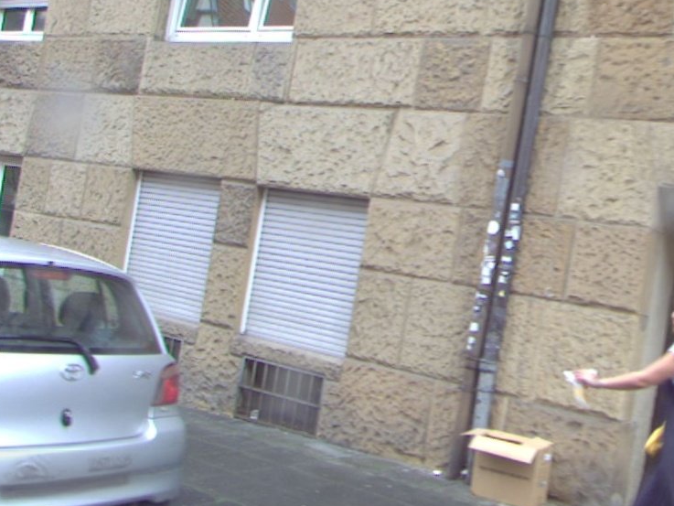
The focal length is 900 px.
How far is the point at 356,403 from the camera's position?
7890 millimetres

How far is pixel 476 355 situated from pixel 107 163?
5.30 m

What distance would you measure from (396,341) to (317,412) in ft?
3.84

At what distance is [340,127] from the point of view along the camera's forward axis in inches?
330

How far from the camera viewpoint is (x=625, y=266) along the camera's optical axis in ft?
21.0

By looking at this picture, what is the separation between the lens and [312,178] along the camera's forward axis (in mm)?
8542

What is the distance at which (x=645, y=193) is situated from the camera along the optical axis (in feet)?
21.0

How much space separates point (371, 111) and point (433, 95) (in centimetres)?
68

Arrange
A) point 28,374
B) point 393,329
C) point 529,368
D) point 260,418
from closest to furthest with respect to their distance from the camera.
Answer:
point 28,374
point 529,368
point 393,329
point 260,418

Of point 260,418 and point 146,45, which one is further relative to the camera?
point 146,45

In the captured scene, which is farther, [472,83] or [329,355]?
[329,355]

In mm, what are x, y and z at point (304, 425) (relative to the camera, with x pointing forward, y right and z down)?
(8459, -273, 1536)

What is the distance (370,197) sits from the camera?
8.07 m

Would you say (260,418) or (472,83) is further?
(260,418)

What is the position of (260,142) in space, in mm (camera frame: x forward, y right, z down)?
(8959, -693, -1012)

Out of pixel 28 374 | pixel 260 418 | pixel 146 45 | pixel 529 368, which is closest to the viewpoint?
pixel 28 374

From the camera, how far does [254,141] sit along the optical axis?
9059mm

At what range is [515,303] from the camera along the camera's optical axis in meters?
6.96

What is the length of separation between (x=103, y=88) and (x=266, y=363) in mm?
3979

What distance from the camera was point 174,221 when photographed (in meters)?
9.91

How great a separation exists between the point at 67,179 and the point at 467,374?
19.2 feet

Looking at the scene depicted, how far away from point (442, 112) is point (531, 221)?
1.30 m

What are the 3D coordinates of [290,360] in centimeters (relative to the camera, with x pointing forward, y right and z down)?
(844, -40, 95)
